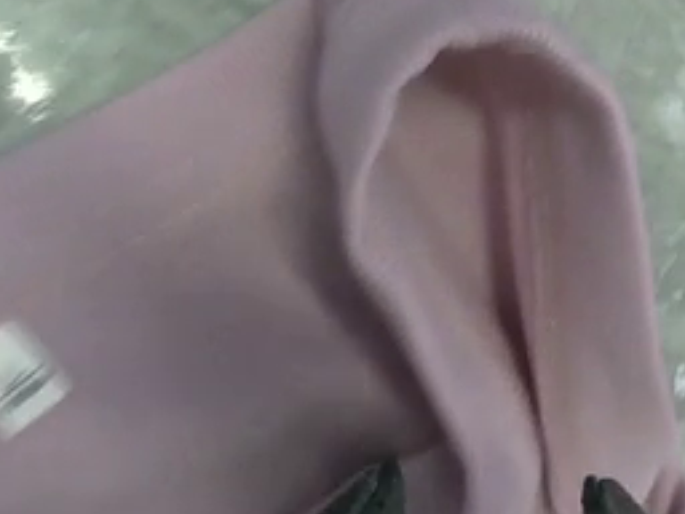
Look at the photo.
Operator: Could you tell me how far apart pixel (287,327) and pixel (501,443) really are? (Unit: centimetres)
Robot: 4.4
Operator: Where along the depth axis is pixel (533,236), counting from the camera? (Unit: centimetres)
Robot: 18.9
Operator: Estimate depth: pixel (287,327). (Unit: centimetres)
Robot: 19.3
